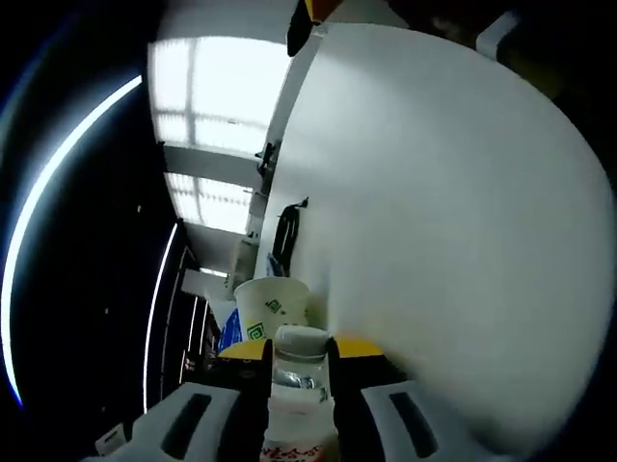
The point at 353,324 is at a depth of 13 cm.
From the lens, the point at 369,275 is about 13 cm away.
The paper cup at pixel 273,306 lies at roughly 17 cm from the camera.
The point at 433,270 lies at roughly 8 cm from the camera.
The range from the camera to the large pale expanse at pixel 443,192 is 8 cm.
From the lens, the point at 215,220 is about 457 cm away.
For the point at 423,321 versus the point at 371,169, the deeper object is the point at 371,169.
